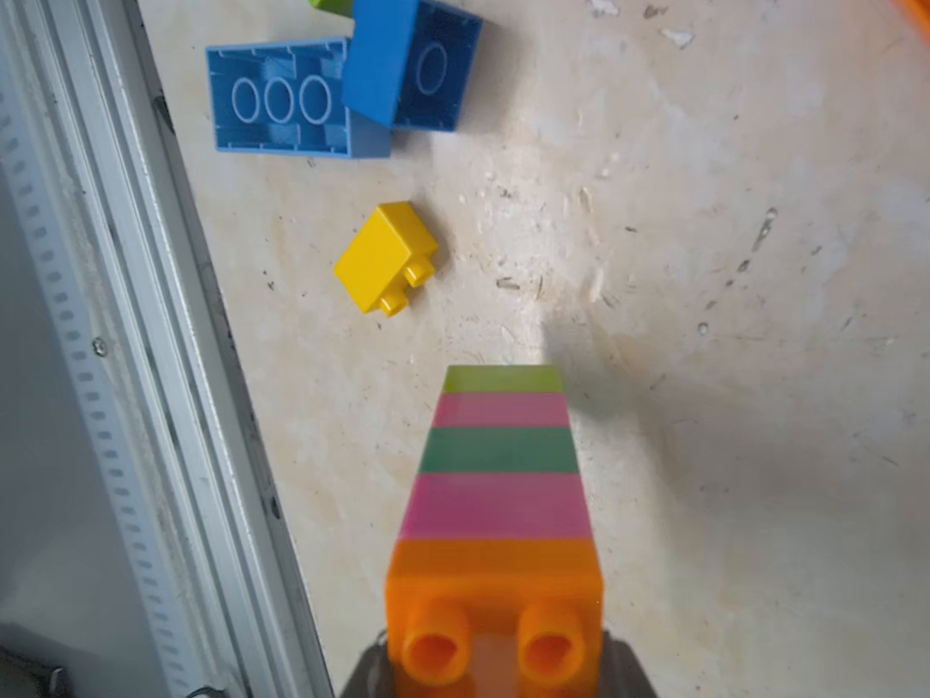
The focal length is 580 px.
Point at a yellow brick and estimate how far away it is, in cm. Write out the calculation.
Pixel: (383, 264)
Edges: (354, 300), (420, 222)
Apparent size = √((420 − 354)² + (300 − 222)²) = 102 px
Physical size ≈ 3.5 cm
Distance = focal length × physical size / apparent size = 580 × 3.5 / 102 = 19.9 cm
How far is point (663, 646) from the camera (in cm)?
18.8
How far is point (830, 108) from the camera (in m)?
0.134
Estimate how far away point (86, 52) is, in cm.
26.5
